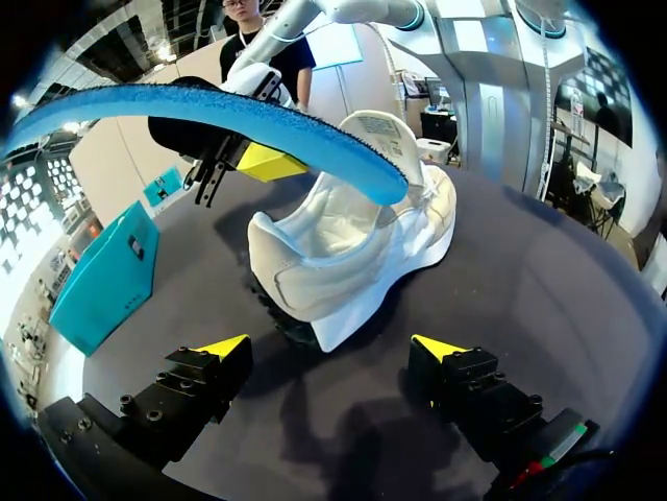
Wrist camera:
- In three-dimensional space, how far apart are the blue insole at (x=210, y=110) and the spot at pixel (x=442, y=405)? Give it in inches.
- 5.1 inches
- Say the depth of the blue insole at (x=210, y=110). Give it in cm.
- 4.7 centimeters
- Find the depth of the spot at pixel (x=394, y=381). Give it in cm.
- 15.4 centimeters
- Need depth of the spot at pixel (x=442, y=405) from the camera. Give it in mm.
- 63 millimeters
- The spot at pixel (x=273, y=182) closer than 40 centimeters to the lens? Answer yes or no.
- no
